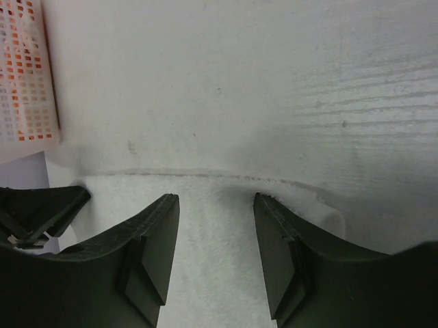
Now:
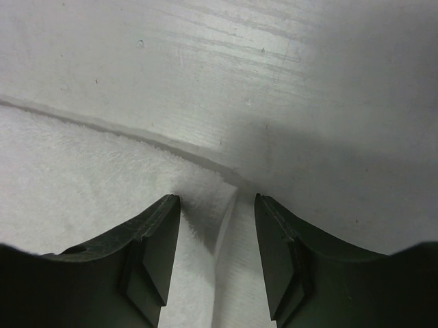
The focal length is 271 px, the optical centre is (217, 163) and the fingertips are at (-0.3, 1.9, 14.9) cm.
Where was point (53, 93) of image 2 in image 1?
[170, 155]
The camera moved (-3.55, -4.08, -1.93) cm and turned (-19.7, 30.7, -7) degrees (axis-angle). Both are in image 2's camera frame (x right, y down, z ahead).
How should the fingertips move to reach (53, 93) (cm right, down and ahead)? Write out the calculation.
Match in image 1: (170, 155)
Lens distortion: small
Corrected for the turn = (170, 155) rotated by (19.7, -30.7, 7) degrees = (-21, 16)
Parallax in y = 16 - 93 = -77 px
Pixels from centre = 16 - 163 = -147 px
Depth = (focal length * move down - pixels from centre * move ahead) / parallax = (271 * (-4.08) - (-147) * (-1.93)) / (-77) = (-1105.68 - 283.71) / (-77) = -1389.39 / (-77) = 18.0 cm
Right of the camera ≈ -11.1 cm
Down from the camera ≈ -4.7 cm
From the fingertips = (right, down, depth) - fingertips = (-11.1, -4.7, 18.0) - (-0.3, 1.9, 14.9) = (-10.8, -6.6, 3.1) cm
Between the fingers? no
